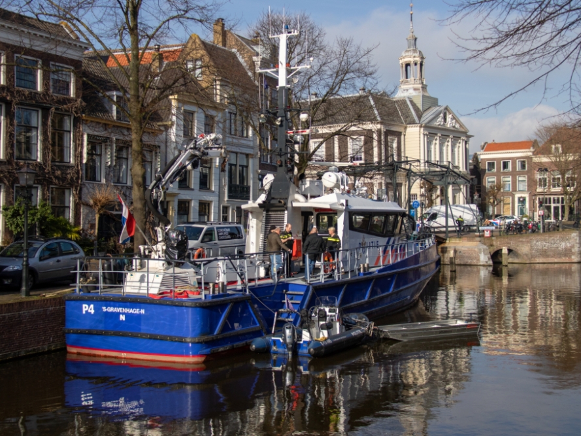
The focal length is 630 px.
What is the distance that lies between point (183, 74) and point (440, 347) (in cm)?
1071

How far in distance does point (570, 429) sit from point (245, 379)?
5.61 metres

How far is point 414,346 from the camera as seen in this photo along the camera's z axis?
14.9m

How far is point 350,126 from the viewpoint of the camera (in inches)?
1215

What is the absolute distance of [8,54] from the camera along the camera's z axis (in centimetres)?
2420

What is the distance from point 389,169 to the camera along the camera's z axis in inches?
1000

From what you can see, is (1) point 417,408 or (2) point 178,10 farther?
(2) point 178,10

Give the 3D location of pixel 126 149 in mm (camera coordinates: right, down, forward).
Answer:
(-7781, -3256, 29715)

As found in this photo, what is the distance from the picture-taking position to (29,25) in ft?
79.9

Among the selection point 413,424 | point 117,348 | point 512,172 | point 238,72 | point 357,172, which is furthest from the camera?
point 512,172

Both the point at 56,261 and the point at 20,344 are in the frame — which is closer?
the point at 20,344

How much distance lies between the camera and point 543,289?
26755 mm

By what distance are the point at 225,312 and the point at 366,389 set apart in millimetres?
3226

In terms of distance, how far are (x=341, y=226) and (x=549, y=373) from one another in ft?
22.3

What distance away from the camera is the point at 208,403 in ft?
34.2

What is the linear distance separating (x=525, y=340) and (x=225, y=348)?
7.93m

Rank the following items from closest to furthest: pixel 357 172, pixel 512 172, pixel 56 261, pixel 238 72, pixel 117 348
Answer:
pixel 117 348 < pixel 56 261 < pixel 357 172 < pixel 238 72 < pixel 512 172

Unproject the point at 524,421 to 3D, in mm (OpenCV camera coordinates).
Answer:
(3577, 3117, 9580)

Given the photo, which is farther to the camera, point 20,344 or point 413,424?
point 20,344

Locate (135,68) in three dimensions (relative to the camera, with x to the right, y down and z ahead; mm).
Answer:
(-4523, -4352, 18295)

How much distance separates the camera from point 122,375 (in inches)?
474

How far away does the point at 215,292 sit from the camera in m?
12.8

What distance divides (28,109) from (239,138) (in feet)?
45.5
